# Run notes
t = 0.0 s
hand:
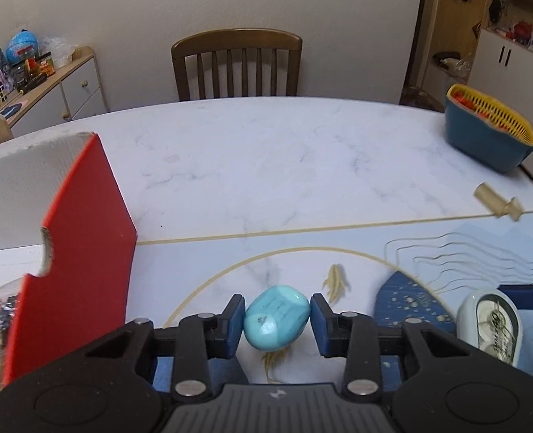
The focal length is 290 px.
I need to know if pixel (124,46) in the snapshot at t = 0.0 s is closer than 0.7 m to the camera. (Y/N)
N
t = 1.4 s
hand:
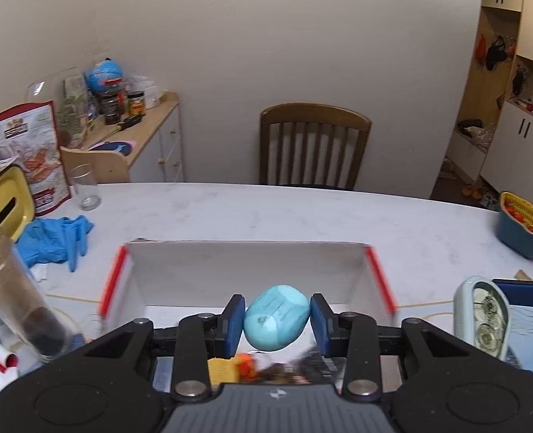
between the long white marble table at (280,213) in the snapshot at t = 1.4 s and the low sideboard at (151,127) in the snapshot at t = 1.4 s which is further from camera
low sideboard
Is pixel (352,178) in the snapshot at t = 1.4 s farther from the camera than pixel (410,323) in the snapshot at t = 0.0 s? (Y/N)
Y
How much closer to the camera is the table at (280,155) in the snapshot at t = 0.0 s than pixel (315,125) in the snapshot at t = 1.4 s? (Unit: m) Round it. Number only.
0.82
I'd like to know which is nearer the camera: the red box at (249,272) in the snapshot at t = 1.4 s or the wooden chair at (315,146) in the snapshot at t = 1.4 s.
red box
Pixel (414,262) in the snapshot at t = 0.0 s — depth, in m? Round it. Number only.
0.24
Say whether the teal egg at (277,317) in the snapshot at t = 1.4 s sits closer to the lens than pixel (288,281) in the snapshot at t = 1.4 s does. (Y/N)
Y
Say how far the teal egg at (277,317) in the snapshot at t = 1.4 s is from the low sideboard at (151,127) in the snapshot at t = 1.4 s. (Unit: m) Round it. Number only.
0.84
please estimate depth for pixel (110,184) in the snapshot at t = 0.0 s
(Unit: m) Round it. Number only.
0.20
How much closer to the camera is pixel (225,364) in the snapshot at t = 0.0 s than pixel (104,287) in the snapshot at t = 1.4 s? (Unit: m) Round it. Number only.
0.20
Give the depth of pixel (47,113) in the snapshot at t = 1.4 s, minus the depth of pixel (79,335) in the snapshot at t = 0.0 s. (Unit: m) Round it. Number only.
0.29
